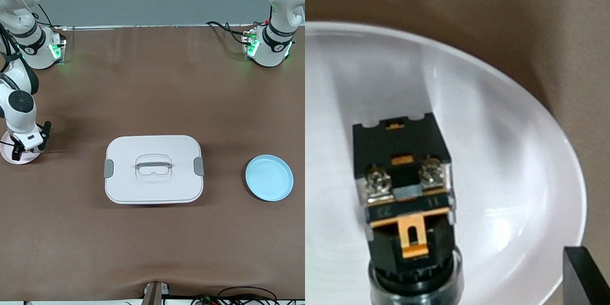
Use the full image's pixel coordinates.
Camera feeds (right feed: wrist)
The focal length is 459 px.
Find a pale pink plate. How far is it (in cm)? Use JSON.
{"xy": [503, 124], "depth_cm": 15.9}
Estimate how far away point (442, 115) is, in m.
0.16
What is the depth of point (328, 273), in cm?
19.5
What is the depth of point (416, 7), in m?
0.14
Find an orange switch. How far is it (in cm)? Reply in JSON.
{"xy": [407, 210], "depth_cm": 13.6}
